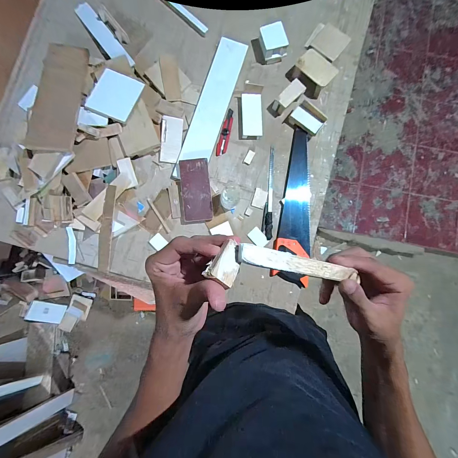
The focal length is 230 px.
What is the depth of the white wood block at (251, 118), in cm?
76.0
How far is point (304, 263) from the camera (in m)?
0.23
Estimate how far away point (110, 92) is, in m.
0.69
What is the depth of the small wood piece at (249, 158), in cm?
76.7
